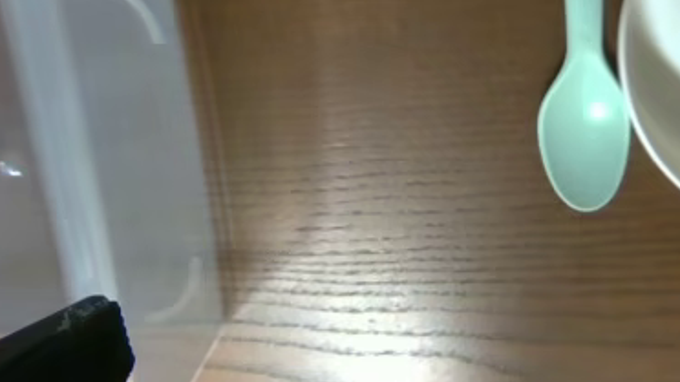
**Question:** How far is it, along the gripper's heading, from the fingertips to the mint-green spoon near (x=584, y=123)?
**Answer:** 12.7 centimeters more.

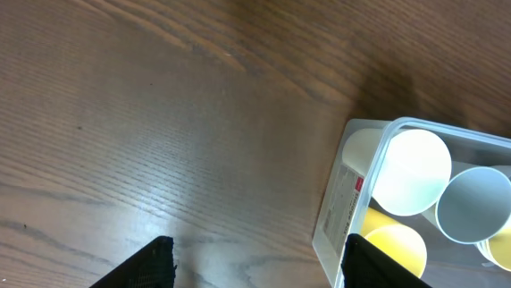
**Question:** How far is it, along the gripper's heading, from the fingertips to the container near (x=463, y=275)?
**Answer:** 20.9 centimeters more.

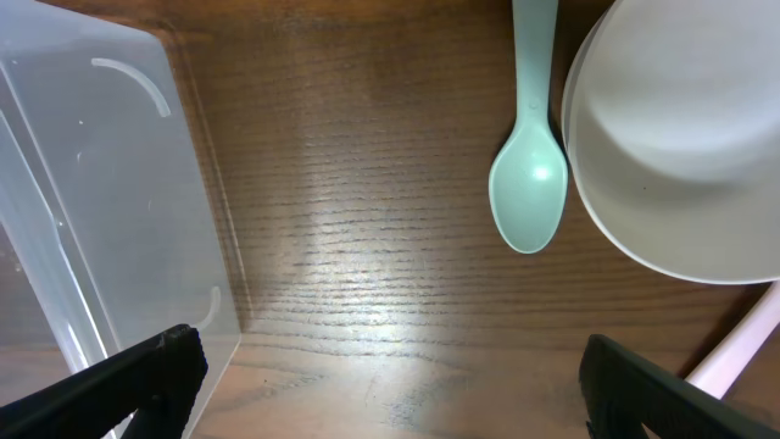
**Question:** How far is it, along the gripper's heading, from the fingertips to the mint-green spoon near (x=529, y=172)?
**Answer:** 9.0 centimeters more.

